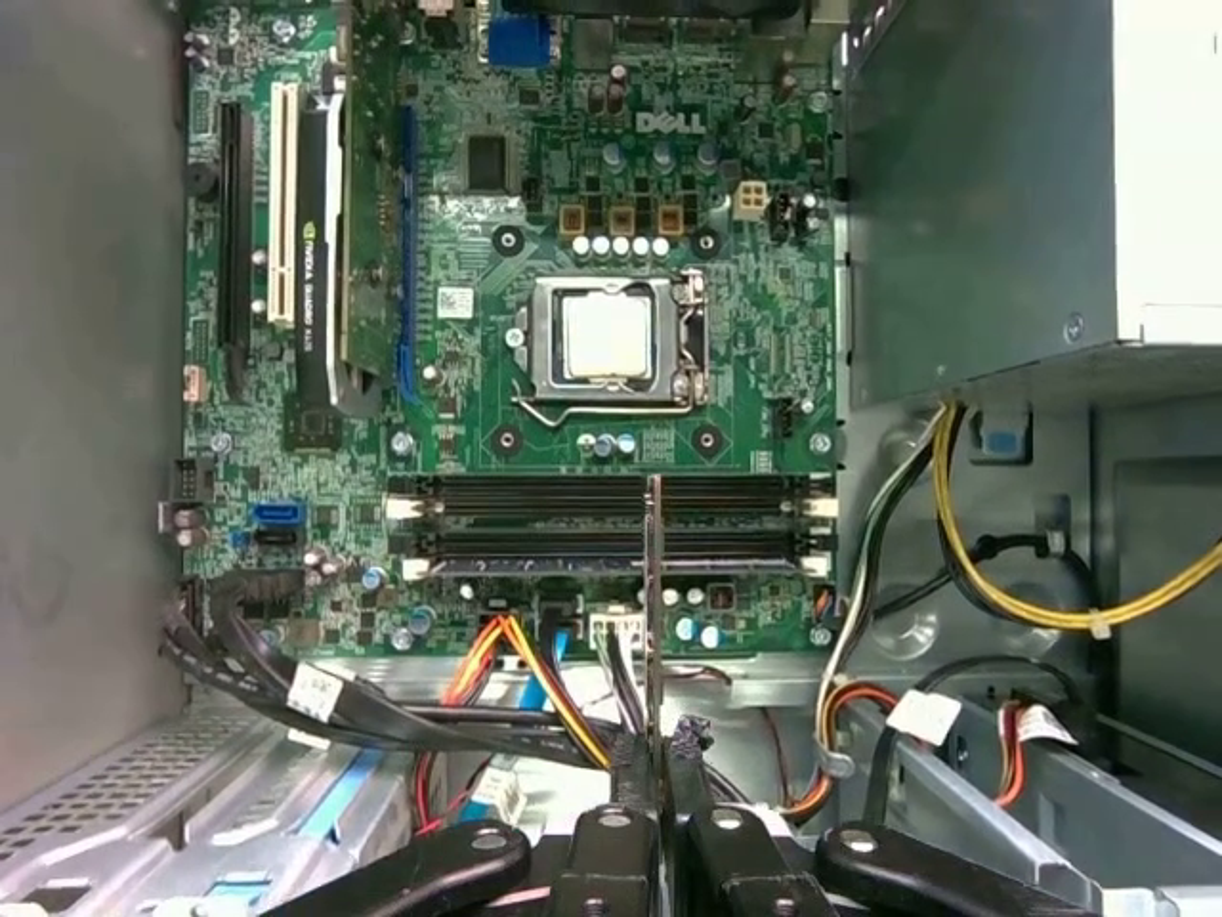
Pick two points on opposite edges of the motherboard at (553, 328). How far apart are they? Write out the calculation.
True span ~ 24.3 cm
Edges: (186, 328), (833, 328)
Apparent span = 833 - 186 = 647 px
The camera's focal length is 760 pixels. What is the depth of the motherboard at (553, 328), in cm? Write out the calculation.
Depth = focal length * true span / apparent span = 760 * 24.3 / 647 = 28.5 cm
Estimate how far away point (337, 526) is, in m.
0.280
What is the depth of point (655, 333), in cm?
28.1
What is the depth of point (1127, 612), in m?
0.223
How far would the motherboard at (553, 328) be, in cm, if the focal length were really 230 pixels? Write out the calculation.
Depth = focal length * true span / apparent span = 230 * 24.3 / 647 = 8.6 cm
